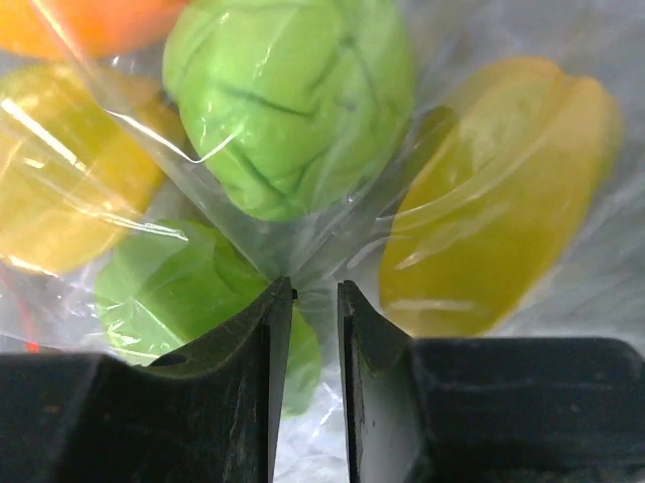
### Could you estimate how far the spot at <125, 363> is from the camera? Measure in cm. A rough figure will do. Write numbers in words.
Four centimetres.

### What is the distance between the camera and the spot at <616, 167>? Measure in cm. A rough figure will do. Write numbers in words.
Fourteen centimetres.

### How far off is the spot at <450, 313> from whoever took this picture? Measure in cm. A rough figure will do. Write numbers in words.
Fifteen centimetres.

